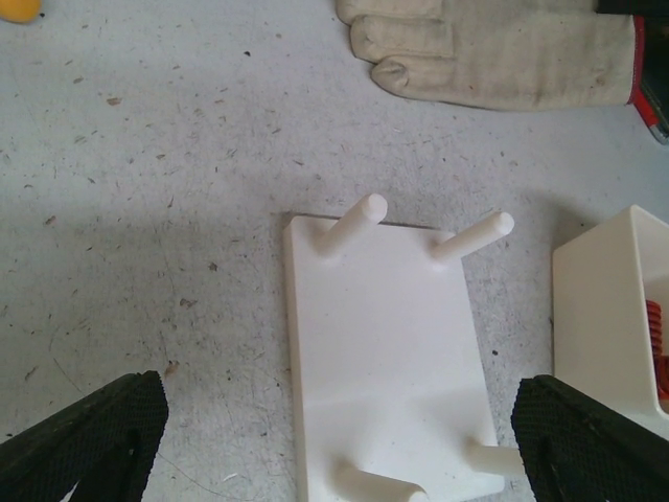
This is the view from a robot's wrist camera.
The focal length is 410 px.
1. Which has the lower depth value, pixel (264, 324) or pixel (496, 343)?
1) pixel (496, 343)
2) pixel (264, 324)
2
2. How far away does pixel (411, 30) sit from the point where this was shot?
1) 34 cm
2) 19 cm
1
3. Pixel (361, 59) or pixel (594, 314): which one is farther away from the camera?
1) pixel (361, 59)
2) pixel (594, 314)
1
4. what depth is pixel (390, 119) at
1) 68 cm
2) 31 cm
2
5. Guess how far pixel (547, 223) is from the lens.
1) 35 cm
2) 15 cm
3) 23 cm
1
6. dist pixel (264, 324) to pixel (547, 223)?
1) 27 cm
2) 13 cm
1
